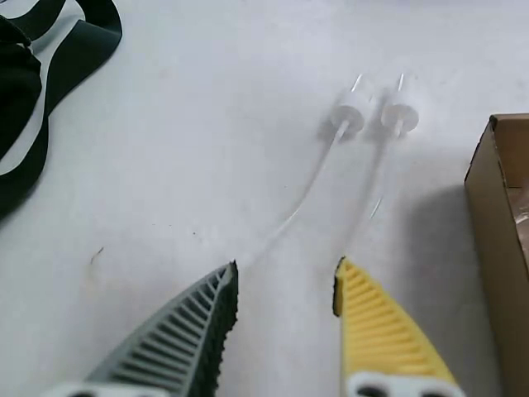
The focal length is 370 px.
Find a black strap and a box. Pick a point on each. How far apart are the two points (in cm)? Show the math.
Black strap: at (92, 40), depth ≈ 34.8 cm
Box: at (498, 171), depth ≈ 17.0 cm
Gap across the image ≈ 29.8 cm
Depth gap = 34.8 - 17.0 = 17.8 cm
Total distance = √(gap across the image² + depth gap²) = √(29.8² + 17.8²) = 34.7 cm
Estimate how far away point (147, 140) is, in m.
0.295
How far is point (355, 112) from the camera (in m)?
0.253
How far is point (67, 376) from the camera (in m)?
0.198
